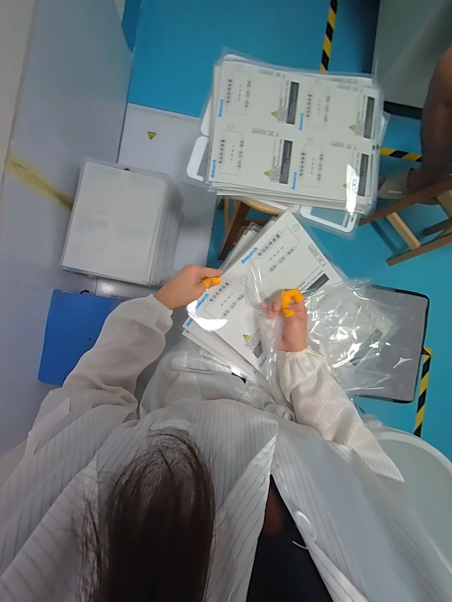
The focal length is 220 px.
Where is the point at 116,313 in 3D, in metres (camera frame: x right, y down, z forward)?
(-0.189, 0.021, 0.383)

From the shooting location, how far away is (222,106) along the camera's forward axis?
498 mm

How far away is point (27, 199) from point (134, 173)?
331mm

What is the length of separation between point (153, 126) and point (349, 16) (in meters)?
1.138

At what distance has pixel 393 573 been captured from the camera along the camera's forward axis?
180mm

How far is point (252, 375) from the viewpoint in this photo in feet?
1.637

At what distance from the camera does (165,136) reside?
43.76 inches

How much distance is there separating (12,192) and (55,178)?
0.169m

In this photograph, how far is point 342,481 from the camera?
242 millimetres

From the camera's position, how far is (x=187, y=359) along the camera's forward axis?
484 millimetres

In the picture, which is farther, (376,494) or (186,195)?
(186,195)

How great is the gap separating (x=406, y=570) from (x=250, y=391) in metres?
0.279

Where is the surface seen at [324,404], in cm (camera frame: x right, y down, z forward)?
(17.4, 18.4, 39.3)

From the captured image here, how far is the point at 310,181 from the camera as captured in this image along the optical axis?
50.9 cm

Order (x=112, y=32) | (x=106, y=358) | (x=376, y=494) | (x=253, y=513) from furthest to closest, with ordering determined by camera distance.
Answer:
(x=112, y=32) → (x=106, y=358) → (x=376, y=494) → (x=253, y=513)

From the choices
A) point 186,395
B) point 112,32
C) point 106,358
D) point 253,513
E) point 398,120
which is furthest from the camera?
point 398,120

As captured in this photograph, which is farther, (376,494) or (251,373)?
(251,373)

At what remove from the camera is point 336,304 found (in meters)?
0.492

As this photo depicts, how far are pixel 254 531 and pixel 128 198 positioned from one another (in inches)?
34.57

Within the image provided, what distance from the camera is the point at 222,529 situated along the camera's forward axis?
0.521 feet

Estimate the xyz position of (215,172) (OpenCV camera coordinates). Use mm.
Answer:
(-25, -288, 498)

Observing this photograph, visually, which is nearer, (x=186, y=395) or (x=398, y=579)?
(x=398, y=579)

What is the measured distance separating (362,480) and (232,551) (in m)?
0.193
